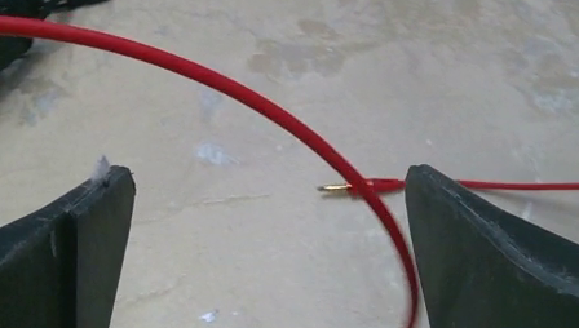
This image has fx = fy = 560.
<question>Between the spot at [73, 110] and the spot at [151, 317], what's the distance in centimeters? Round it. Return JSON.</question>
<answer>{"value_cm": 15}</answer>
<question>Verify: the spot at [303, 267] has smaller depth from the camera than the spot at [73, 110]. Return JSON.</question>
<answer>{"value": true}</answer>
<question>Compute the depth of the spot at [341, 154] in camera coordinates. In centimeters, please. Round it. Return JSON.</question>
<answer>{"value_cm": 29}</answer>
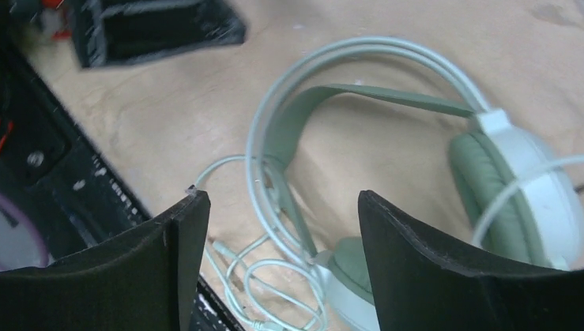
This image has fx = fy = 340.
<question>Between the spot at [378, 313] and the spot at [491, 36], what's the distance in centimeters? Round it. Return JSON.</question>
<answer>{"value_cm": 25}</answer>
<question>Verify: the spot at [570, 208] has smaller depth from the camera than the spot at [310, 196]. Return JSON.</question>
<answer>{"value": true}</answer>
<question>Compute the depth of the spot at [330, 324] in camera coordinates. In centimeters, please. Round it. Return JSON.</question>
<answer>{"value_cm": 32}</answer>
